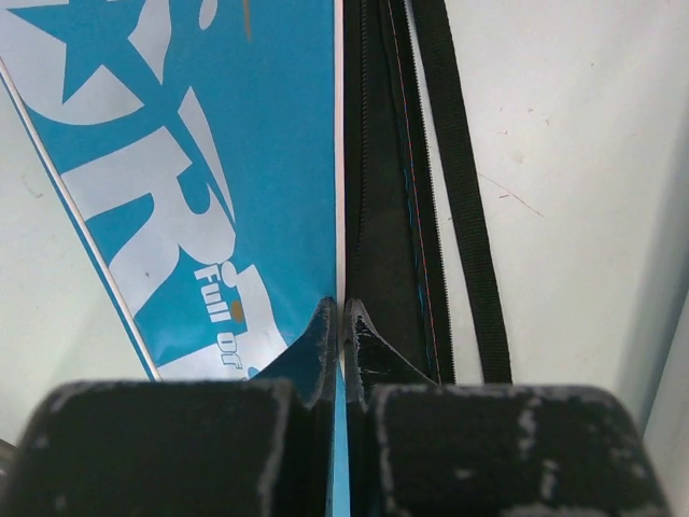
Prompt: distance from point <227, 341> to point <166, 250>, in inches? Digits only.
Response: 2.5

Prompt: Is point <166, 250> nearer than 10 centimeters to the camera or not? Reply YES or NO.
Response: NO.

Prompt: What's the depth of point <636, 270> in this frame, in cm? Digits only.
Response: 26.8

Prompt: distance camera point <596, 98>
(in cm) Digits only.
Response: 25.1

